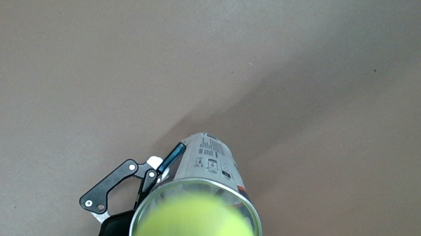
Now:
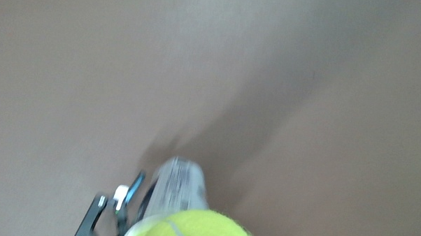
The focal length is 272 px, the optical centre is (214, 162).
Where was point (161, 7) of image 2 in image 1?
out of view
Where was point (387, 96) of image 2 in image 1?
out of view
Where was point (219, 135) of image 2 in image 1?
[251, 116]
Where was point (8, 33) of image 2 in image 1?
out of view
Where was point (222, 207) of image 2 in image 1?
hidden
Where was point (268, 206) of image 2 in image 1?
[287, 204]
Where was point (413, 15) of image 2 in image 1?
out of view
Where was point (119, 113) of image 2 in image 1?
[145, 70]
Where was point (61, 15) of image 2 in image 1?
out of view
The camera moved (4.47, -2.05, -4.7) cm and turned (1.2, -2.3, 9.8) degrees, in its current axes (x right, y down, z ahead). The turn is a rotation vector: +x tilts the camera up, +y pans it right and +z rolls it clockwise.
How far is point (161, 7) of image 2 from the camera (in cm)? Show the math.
Same point in image 1: out of view, so can't triangulate
Depth ≈ 34.6 cm
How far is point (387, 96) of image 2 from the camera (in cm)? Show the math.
Same point in image 1: out of view, so can't triangulate
Depth ≈ 40.1 cm
